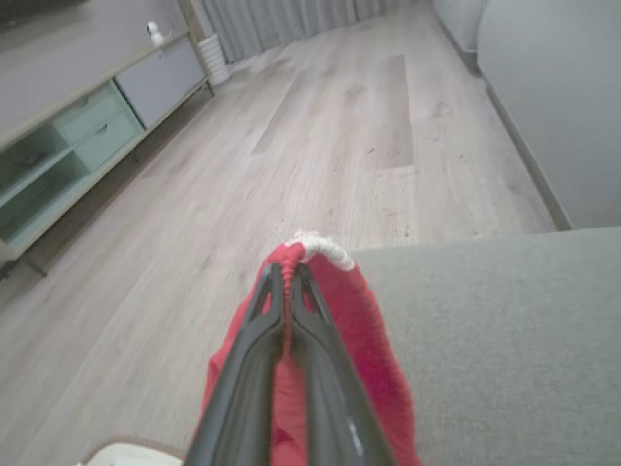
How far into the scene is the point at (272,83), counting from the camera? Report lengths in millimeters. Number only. 2331
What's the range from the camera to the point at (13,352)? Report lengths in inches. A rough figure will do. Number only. 38
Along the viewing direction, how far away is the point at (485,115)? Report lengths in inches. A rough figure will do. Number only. 46
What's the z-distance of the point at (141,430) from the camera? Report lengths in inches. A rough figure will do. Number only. 25
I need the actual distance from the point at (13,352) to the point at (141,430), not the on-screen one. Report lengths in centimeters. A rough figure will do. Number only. 72
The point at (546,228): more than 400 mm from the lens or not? Yes.
